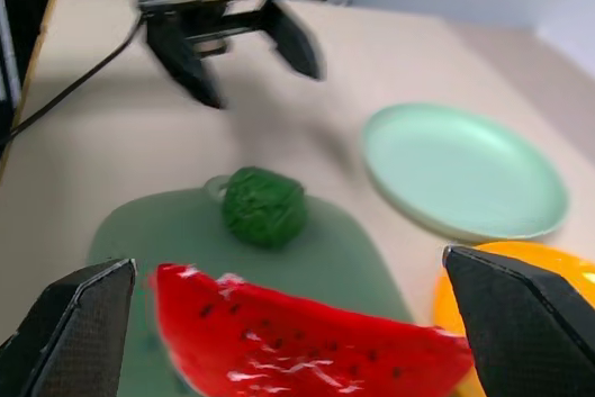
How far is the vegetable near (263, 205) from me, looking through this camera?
287 mm
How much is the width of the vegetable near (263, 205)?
57 mm
